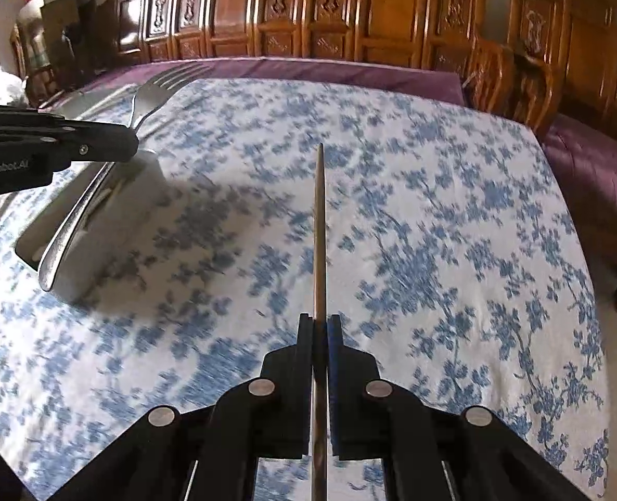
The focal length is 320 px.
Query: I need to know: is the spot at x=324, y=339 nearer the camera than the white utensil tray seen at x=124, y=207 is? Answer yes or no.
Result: yes
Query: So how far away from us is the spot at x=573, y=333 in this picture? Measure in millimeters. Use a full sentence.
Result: Measured from the camera, the spot at x=573, y=333 is 234 mm away.
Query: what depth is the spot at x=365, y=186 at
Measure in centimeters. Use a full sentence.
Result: Measured from the camera, the spot at x=365, y=186 is 38.2 cm away.
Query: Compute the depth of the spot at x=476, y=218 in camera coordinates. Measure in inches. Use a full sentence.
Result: In this image, the depth of the spot at x=476, y=218 is roughly 13.5 in.
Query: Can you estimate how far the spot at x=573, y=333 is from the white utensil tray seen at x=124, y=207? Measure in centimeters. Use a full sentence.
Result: In the real scene, the white utensil tray seen at x=124, y=207 and the spot at x=573, y=333 are separated by 50.0 cm, point to point.
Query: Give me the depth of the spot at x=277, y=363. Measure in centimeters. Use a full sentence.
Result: Looking through the camera, the spot at x=277, y=363 is about 9.2 cm away.
